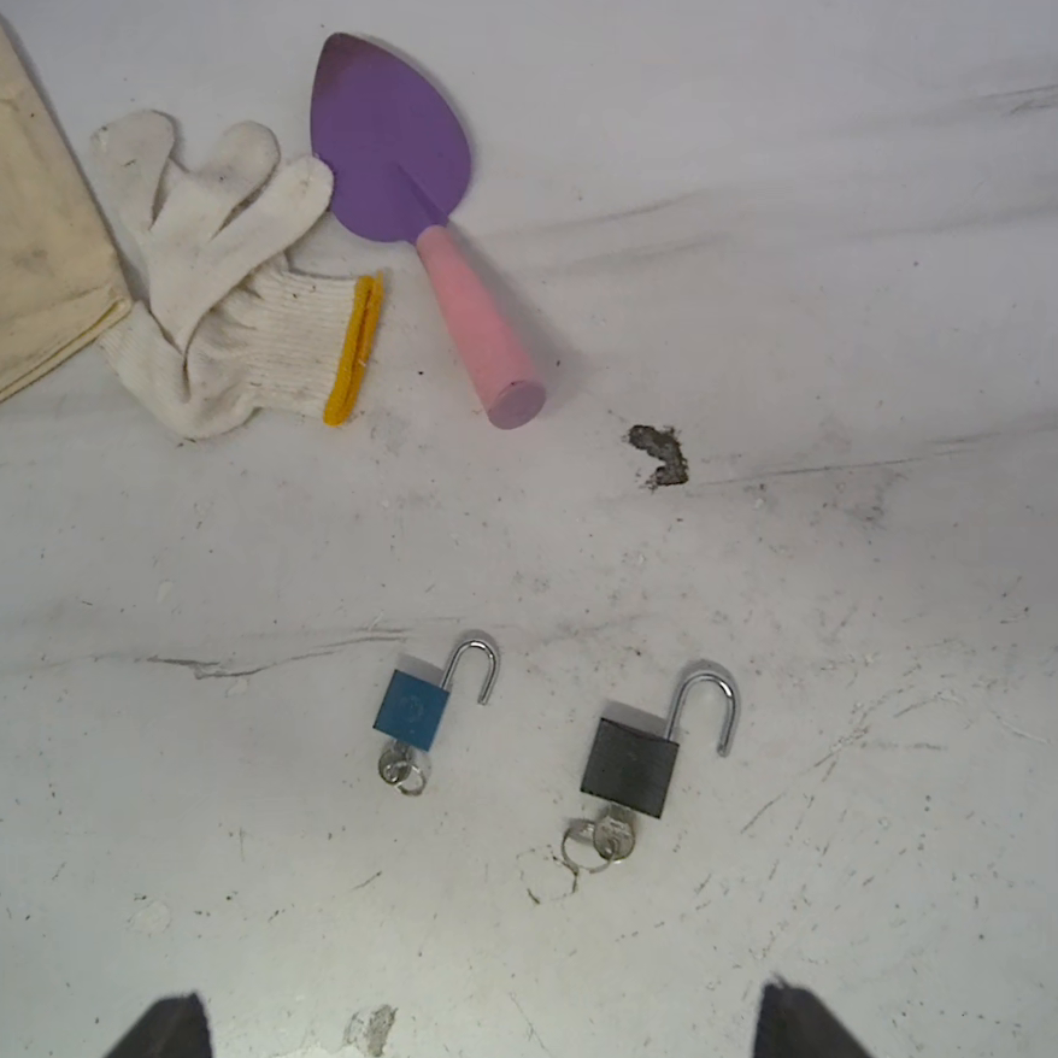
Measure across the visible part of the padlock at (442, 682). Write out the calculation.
Actual size ≈ 6.7 cm
Edges: (378, 772), (478, 634)
Size in pixels = √((478 - 378)² + (772 - 634)²) = 170 px
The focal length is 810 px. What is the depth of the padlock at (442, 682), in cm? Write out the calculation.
Distance = focal length × actual size / size in pixels = 810 × 6.7 / 170 = 31.9 cm
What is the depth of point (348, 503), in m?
0.362
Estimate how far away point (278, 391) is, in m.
0.369
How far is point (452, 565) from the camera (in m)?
0.349
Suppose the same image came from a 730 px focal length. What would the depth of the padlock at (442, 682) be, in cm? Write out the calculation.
Distance = focal length × actual size / size in pixels = 730 × 6.7 / 170 = 28.8 cm
